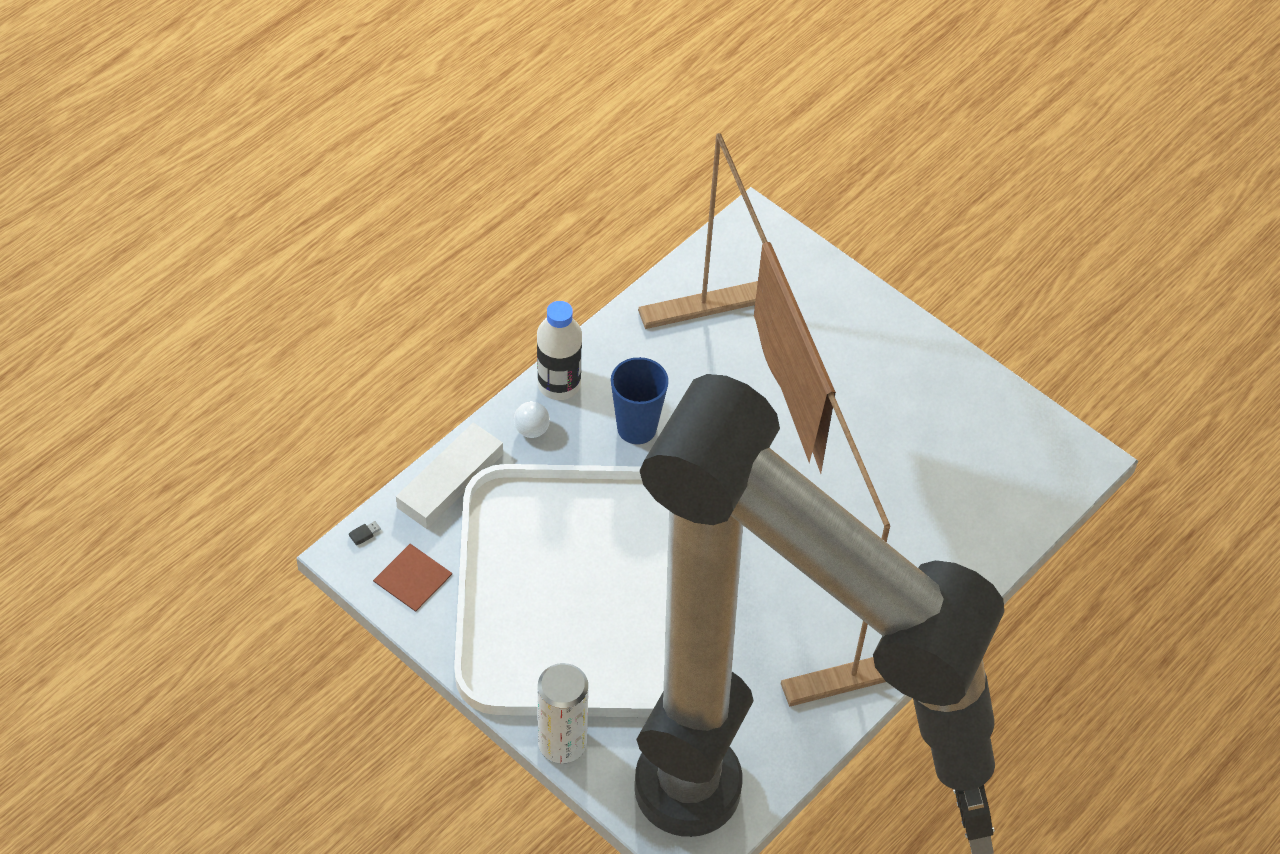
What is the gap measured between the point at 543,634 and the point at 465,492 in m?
0.202

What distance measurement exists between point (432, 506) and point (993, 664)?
1.086 metres

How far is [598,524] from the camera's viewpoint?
2618 millimetres

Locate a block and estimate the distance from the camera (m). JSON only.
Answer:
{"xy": [448, 475], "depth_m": 2.625}

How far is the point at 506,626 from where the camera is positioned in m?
2.536

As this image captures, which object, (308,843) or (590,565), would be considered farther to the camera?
(308,843)

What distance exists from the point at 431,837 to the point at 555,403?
0.757 metres

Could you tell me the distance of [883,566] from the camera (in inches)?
76.48

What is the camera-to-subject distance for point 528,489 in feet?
8.672

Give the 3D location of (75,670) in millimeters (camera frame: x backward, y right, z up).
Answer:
(-3275, -818, -353)

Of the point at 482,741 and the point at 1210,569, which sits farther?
the point at 1210,569

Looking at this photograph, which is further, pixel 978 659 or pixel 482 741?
pixel 482 741

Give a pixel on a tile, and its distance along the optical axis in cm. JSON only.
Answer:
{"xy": [412, 577], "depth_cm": 256.9}

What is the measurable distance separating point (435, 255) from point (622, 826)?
5.092 feet

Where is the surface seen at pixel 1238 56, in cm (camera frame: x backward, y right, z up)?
(-407.6, 107.9, 66.8)

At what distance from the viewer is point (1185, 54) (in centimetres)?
407.4

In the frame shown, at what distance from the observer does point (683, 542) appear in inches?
78.25

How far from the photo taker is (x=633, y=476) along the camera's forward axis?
8.697 feet

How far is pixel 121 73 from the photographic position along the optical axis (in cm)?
396.0
